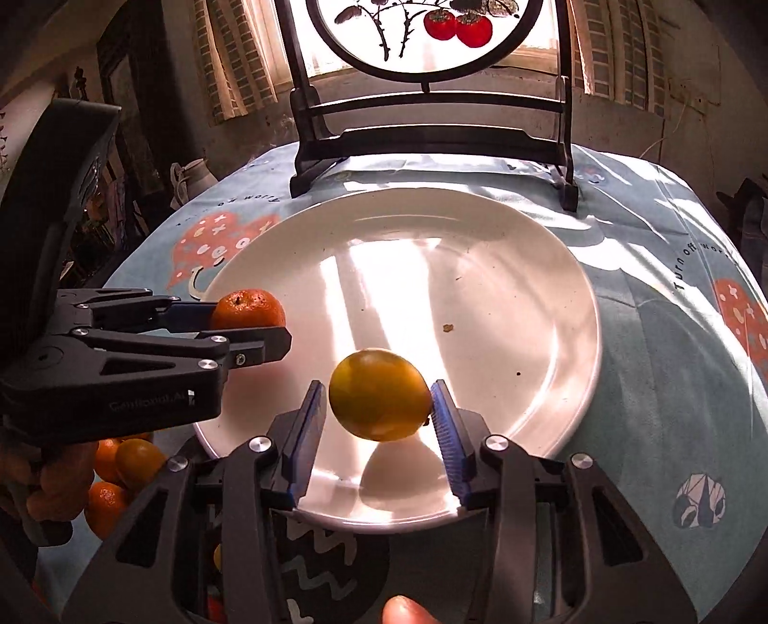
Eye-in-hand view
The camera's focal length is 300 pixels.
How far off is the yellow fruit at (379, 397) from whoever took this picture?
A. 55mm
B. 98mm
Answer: B
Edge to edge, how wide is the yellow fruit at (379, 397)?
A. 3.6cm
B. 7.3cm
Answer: A
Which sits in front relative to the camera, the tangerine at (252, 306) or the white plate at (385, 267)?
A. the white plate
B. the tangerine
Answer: B
